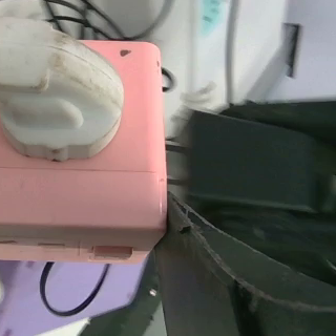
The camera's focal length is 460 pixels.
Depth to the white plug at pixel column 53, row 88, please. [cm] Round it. 10 cm
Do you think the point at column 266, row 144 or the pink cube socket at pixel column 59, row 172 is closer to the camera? The pink cube socket at pixel column 59, row 172
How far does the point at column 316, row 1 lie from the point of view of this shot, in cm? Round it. 71 cm
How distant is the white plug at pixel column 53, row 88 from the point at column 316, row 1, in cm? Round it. 70 cm
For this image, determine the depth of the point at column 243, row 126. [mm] 162 mm
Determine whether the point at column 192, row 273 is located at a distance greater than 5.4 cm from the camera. Yes
